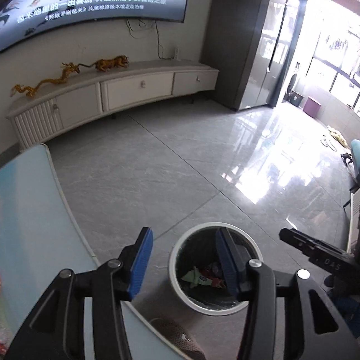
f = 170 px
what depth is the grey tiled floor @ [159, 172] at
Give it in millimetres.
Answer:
about 913 mm
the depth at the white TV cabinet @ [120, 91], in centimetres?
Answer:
about 101.2 cm
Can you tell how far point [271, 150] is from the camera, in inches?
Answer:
about 49.3 in
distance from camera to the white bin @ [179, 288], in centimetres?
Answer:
about 31.9 cm
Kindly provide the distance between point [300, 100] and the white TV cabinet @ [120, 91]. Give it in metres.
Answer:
about 3.345 m
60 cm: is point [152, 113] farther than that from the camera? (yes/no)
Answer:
yes
